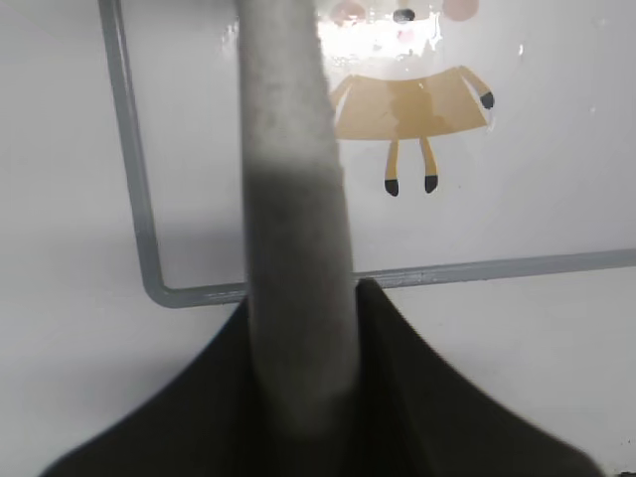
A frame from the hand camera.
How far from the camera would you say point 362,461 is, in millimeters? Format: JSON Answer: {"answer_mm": 87}
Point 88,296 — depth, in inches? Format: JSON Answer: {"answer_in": 8.2}
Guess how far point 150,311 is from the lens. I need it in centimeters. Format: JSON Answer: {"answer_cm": 21.1}
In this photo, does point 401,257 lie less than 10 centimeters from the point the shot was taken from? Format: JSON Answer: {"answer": false}
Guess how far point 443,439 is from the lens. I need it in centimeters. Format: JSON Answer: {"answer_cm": 6.1}
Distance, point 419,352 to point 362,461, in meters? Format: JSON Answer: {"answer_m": 0.022}
